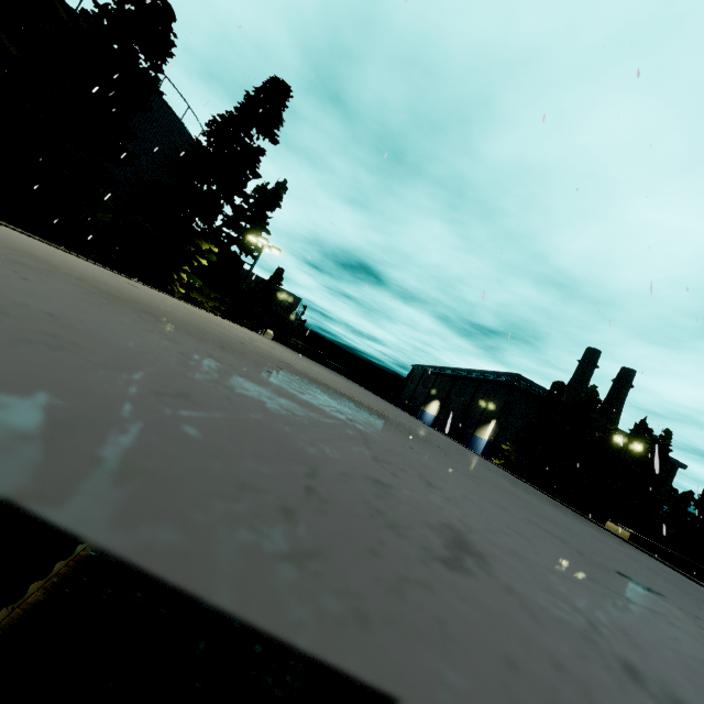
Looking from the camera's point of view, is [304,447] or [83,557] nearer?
[304,447]

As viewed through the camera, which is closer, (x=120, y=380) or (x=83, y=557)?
(x=120, y=380)

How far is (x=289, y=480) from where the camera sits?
0.22 m

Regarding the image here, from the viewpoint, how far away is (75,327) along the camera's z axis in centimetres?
33

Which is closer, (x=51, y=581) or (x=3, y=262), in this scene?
(x=3, y=262)

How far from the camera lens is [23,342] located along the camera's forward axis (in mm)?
226

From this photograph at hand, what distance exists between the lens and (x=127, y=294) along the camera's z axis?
96 cm

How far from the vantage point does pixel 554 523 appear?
72cm

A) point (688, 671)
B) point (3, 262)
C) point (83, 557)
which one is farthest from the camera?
point (83, 557)

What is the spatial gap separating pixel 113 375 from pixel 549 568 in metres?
0.41

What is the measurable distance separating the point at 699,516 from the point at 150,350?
54.2m

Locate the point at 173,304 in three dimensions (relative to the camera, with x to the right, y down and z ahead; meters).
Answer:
(-0.87, -0.23, 1.71)

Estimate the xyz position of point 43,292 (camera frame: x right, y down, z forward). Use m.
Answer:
(-0.37, -0.07, 0.42)

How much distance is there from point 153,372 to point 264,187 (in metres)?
35.1

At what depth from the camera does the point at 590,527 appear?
42.3 inches

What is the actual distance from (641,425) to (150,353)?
181ft

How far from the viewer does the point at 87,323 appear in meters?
0.37

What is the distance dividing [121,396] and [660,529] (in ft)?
183

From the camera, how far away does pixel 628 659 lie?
0.70 feet

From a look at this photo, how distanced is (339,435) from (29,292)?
39 cm

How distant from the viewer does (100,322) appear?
41cm

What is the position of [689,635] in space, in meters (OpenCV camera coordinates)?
(0.34, 0.28, 0.35)

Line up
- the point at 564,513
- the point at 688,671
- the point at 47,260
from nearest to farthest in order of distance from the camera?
the point at 688,671, the point at 47,260, the point at 564,513
